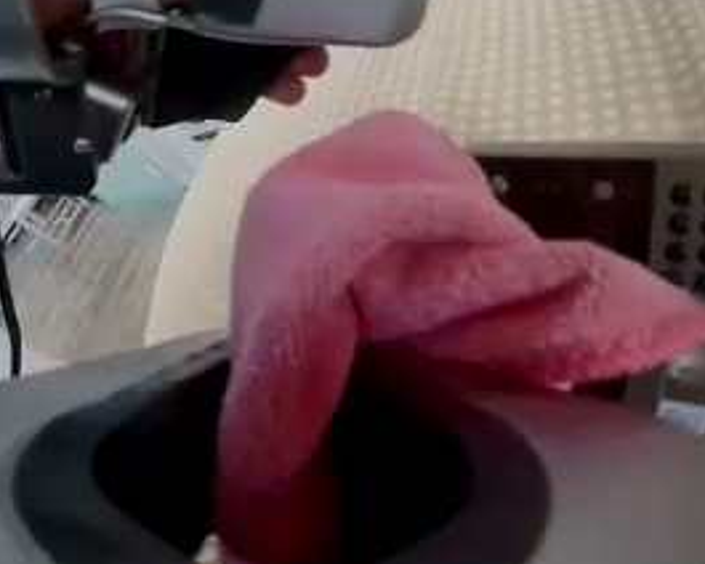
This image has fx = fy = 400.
Query: Find which of point x=320, y=107 and point x=291, y=27 lies farther from the camera.
Result: I'd go with point x=320, y=107.
Query: Given 14 centimeters, is point x=634, y=139 nearer the camera than that?
Result: No.
Query: For this image, determine the depth of point x=336, y=81. (Unit: centimeters) Round it.
Result: The depth is 53 centimeters.
Query: Estimate the real-world distance between point x=320, y=107 and point x=46, y=174. (Unit: centimeters) Round it.
Result: Around 46 centimeters.
Query: Distance, point x=291, y=27 to point x=336, y=81? (Unit: centimeters) Round it.
Result: It's about 47 centimeters.
Query: I want the one farther from the camera, point x=623, y=49 or point x=46, y=174.
Result: It would be point x=623, y=49.
